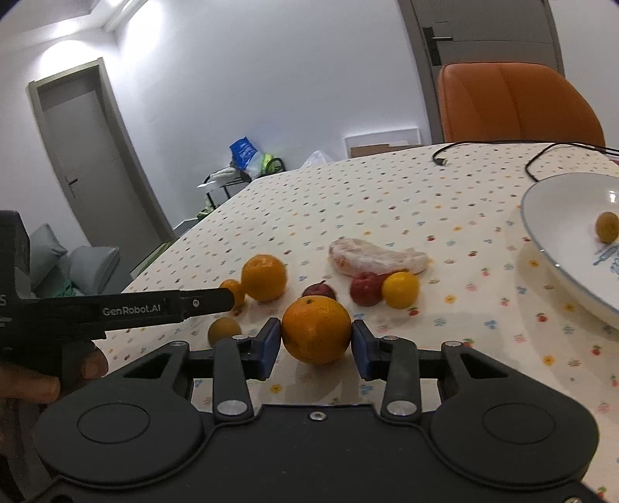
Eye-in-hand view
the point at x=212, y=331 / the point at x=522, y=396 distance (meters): 0.191
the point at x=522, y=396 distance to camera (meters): 0.051
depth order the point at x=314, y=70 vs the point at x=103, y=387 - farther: point at x=314, y=70
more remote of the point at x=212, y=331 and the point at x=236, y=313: point at x=236, y=313
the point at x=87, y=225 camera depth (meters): 1.874
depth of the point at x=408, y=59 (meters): 1.263
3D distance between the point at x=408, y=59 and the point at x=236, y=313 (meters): 1.628
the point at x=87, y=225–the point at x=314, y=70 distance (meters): 2.160
